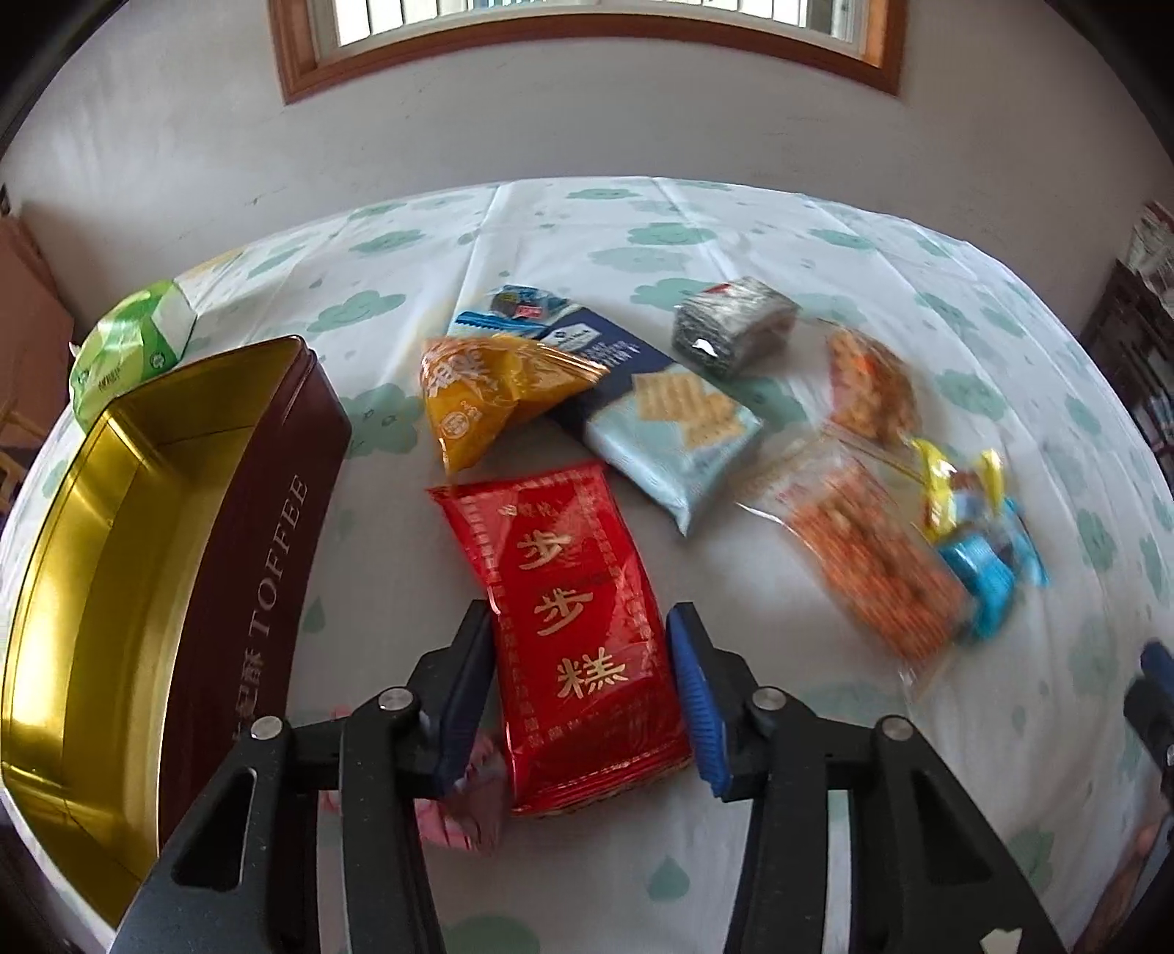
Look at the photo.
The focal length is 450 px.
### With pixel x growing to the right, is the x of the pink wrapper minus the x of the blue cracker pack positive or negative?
Negative

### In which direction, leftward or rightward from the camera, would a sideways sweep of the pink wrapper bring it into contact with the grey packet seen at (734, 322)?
Rightward

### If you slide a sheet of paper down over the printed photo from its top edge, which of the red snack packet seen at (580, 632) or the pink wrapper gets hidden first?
The red snack packet

